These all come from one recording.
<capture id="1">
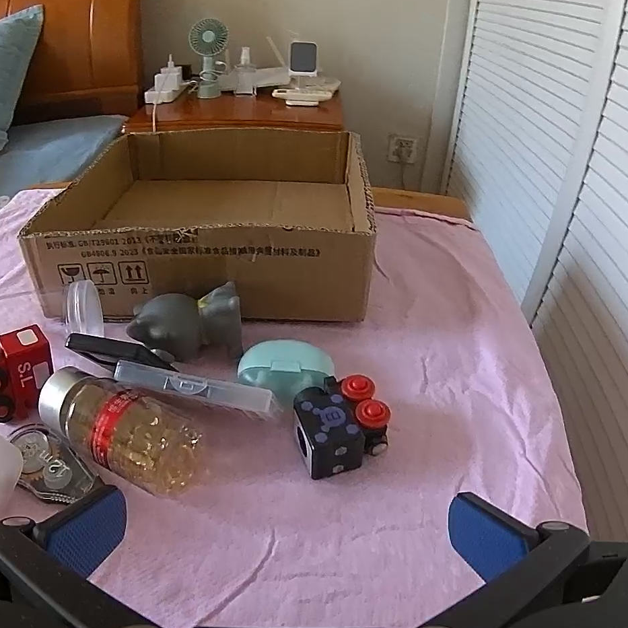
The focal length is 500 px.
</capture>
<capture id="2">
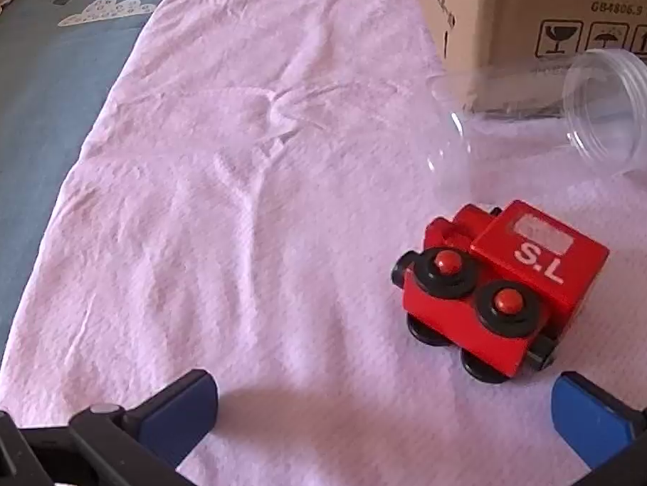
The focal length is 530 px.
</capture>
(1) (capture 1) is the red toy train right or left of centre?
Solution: Left
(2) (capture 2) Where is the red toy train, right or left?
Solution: Right
